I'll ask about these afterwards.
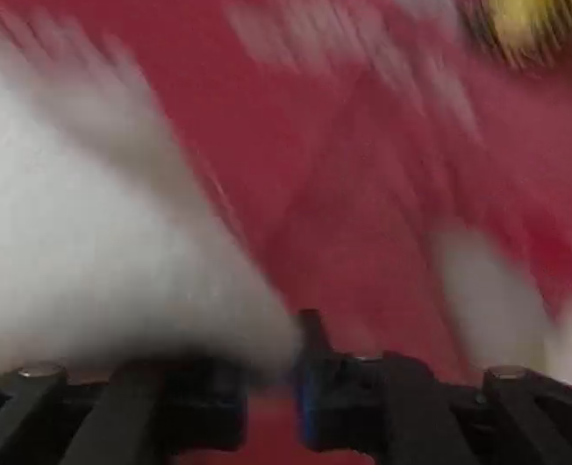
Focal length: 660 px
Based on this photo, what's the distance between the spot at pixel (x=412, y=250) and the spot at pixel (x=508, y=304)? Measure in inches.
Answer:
2.5 inches
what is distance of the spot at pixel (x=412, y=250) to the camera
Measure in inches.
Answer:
12.3 inches
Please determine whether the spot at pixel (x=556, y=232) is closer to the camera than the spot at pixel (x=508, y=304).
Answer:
No
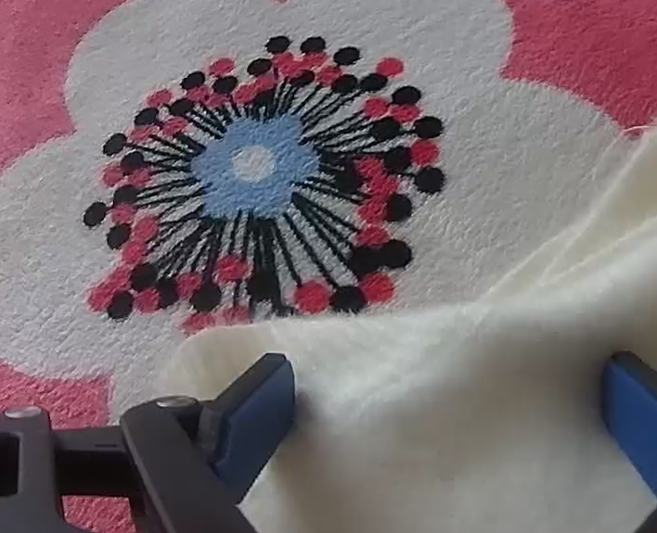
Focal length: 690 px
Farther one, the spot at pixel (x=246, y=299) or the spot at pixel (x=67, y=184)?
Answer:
The spot at pixel (x=67, y=184)
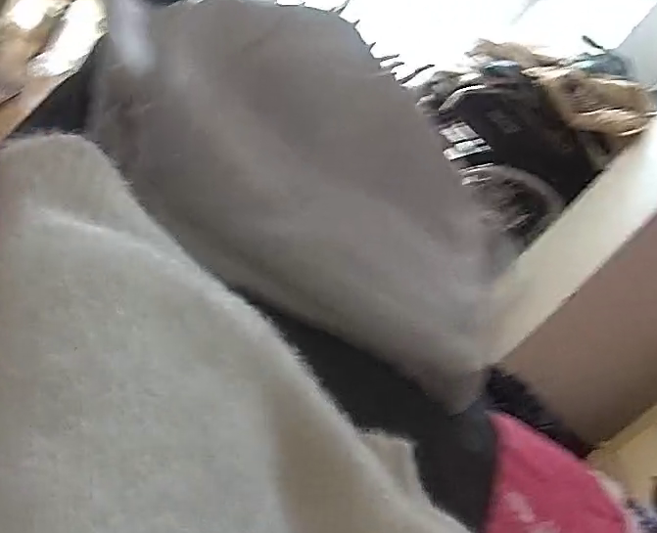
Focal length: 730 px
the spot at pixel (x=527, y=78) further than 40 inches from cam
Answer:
Yes
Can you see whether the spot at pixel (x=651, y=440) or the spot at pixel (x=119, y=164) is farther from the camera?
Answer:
The spot at pixel (x=651, y=440)
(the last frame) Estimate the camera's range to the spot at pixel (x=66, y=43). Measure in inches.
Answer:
76.1 inches
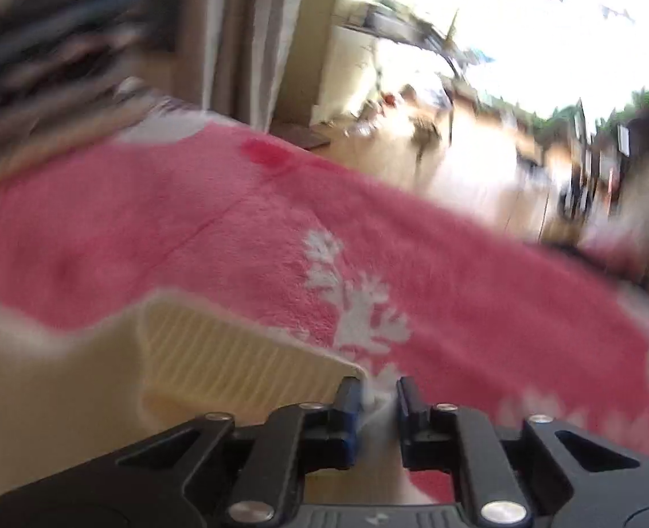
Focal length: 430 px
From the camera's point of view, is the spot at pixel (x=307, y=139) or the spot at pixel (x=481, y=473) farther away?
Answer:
The spot at pixel (x=307, y=139)
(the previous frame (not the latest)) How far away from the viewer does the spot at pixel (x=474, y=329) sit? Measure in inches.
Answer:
14.1 inches
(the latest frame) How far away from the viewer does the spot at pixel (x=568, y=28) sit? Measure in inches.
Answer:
79.7 inches
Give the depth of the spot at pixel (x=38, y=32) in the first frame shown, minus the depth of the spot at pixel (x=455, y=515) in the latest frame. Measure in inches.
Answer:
8.4 inches
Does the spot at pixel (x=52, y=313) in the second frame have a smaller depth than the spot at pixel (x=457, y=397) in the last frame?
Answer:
No
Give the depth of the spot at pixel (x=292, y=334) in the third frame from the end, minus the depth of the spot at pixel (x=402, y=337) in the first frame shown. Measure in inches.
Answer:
-4.5 inches
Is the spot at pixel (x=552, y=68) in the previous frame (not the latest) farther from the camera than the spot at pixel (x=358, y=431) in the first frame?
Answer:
Yes
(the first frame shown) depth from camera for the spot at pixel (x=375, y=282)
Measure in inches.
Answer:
11.3 inches
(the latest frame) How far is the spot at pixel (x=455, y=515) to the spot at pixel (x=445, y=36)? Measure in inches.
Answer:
71.6 inches
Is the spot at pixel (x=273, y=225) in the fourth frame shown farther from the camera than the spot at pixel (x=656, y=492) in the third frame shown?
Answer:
No
